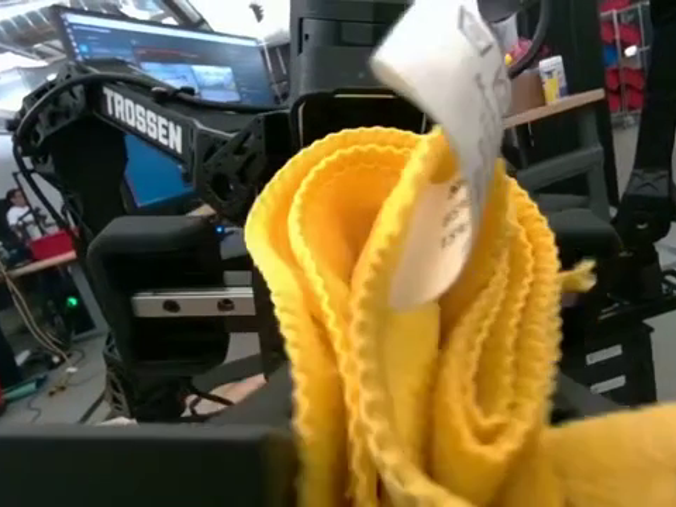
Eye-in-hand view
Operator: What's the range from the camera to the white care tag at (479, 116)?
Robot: The white care tag at (479, 116) is at a depth of 6.5 centimetres.
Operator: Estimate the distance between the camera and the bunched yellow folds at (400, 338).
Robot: Relative to the camera, the bunched yellow folds at (400, 338) sit at a depth of 6.4 centimetres.
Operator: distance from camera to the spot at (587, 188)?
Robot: The camera is separated from the spot at (587, 188) by 253.0 centimetres.
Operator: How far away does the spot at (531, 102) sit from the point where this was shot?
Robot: The depth of the spot at (531, 102) is 216.8 centimetres.
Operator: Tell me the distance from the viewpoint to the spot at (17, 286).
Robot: The spot at (17, 286) appears at a camera distance of 392.9 centimetres.
